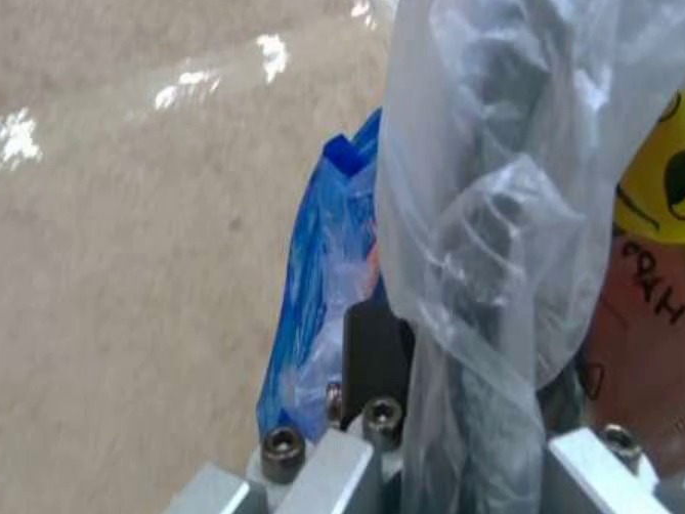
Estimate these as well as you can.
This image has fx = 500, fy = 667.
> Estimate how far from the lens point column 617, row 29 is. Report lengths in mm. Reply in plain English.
The range from the camera to point column 617, row 29 is 79 millimeters.
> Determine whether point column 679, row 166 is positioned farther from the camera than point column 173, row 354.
No.
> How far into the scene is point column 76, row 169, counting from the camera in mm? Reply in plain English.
The camera sees point column 76, row 169 at a depth of 480 millimeters.
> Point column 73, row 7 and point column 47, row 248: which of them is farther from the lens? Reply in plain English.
Of the pair point column 73, row 7 and point column 47, row 248, the one farther out is point column 73, row 7.
